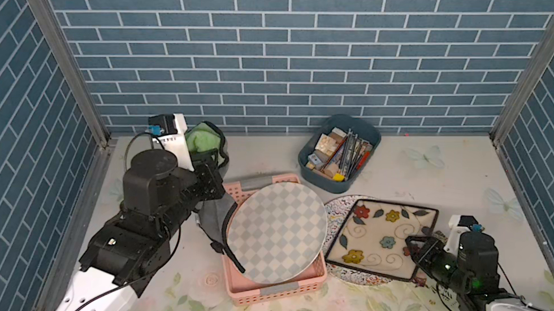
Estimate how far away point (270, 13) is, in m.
0.968
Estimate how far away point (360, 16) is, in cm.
98.2
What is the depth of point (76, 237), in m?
1.035
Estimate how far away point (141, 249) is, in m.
0.494
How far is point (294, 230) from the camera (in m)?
0.953
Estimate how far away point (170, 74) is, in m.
1.104
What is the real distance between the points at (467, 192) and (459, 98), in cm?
26.8
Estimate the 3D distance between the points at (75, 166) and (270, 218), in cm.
56.6
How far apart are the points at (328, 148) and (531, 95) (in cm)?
56.2
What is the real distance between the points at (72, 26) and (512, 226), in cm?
119.1
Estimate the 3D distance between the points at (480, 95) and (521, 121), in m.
0.136
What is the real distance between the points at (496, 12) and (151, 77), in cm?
87.0
